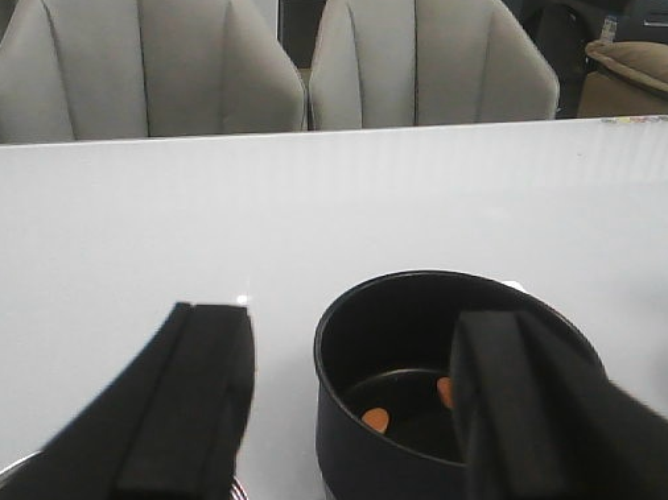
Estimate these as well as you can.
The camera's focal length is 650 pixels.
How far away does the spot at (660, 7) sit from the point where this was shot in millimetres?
1928
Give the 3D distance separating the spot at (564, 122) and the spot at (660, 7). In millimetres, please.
1248
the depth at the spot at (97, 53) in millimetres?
1051
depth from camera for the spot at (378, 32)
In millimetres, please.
1170
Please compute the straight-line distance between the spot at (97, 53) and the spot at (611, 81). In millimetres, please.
1420
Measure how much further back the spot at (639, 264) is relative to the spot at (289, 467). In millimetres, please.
239
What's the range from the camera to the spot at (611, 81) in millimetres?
1816
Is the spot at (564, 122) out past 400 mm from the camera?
Yes
